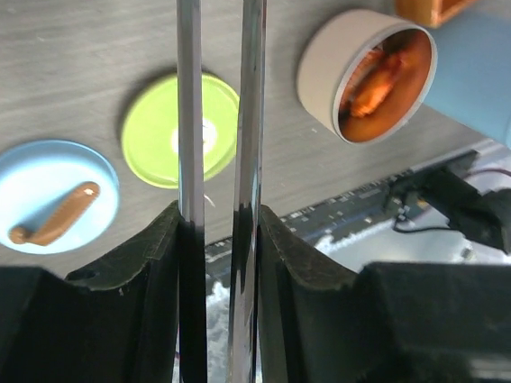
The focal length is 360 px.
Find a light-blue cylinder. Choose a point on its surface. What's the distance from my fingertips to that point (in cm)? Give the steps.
Where the fingertips would meet: pixel (217, 208), depth ≈ 14.9 cm
Light-blue cylinder: pixel (469, 90), depth ≈ 33.4 cm
Forward = object depth - fingertip depth = 33.4 - 14.9 = 18.5 cm
Right of the fingertips ≈ 23.8 cm
Down from the fingertips ≈ -9.1 cm
Straight-line distance = √(forward² + right² + down²) = √(18.5² + 23.8² + (-9.1)²) = 31.5 cm
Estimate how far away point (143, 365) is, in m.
0.073
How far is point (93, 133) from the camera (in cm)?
29.2
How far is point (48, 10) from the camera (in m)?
0.229
